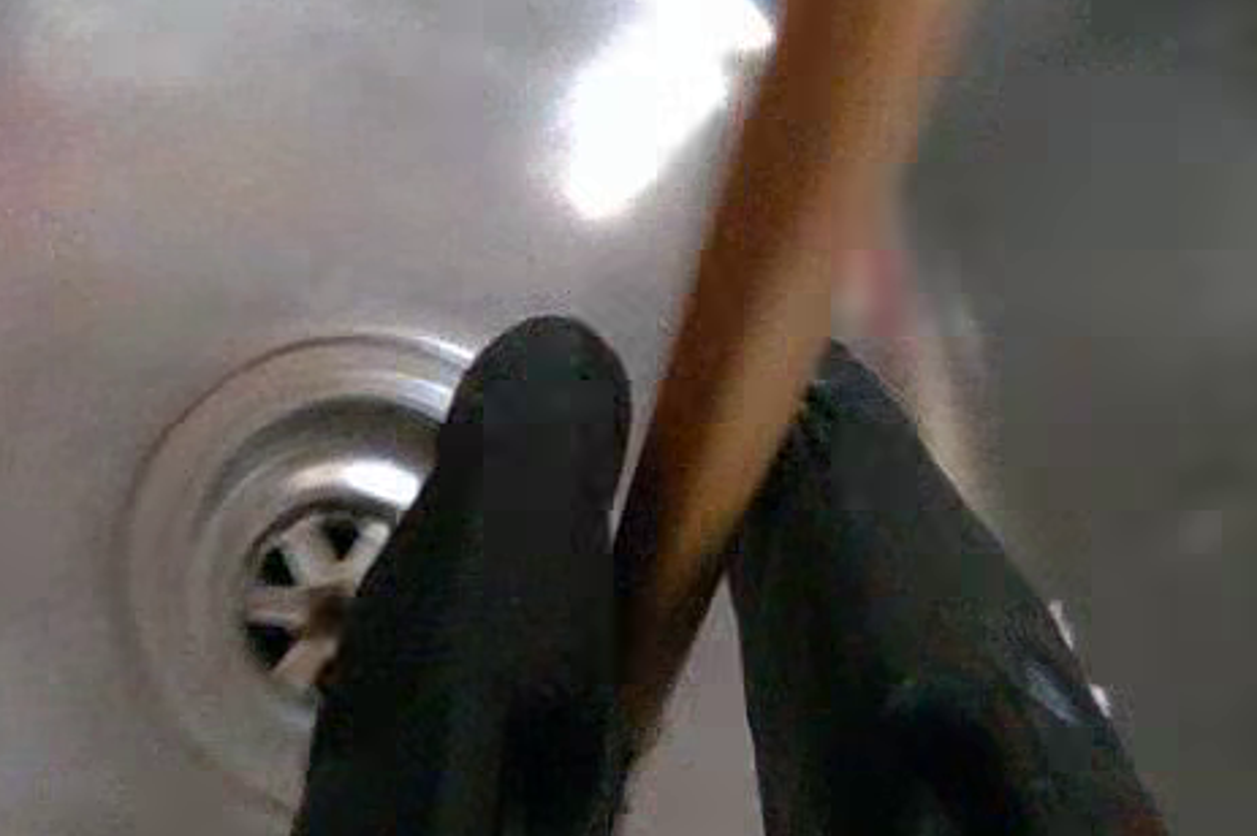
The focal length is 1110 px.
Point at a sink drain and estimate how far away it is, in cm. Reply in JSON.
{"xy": [272, 495], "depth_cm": 23.4}
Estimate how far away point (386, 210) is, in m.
0.267
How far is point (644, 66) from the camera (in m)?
0.309
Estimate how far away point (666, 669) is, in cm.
8.4
